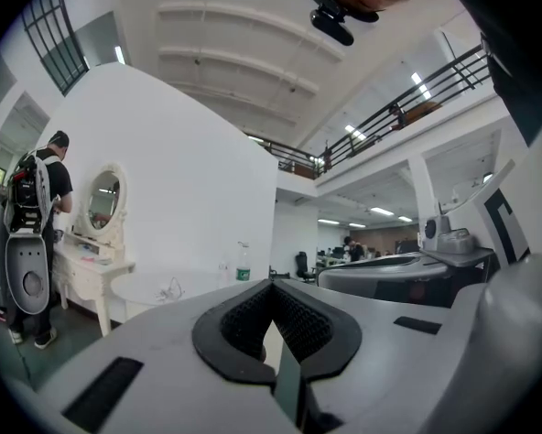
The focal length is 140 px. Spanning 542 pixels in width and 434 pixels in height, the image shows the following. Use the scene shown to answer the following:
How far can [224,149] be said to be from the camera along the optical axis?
1145 mm

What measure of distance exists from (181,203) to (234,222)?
447 mm

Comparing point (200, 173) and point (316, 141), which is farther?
point (316, 141)

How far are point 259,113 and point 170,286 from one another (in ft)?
15.296

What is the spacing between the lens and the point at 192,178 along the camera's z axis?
996mm

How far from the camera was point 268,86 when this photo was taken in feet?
8.991

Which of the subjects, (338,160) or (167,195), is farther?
(338,160)

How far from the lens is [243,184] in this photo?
119.5 centimetres

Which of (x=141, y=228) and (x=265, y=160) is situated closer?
(x=141, y=228)

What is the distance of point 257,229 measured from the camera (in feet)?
3.998

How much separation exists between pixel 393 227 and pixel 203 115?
326.12 inches

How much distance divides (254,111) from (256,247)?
166.06 inches

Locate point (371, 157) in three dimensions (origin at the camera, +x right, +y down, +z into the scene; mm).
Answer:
(1787, -1046, 2019)

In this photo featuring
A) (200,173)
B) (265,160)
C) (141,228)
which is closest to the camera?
(141,228)

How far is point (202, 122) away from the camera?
1062mm

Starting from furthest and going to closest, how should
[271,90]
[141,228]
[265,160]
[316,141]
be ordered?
[316,141], [271,90], [265,160], [141,228]

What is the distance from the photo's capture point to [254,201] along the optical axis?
123.4 centimetres

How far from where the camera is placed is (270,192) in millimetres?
1329

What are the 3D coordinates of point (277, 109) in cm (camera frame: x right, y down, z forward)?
(21.7, -322.0, 347.3)

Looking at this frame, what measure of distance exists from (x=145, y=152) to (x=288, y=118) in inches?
162.87

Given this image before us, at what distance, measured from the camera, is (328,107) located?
2.723m

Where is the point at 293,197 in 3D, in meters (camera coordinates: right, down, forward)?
(0.627, -0.548, 3.792)

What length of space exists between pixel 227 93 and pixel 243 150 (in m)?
3.402
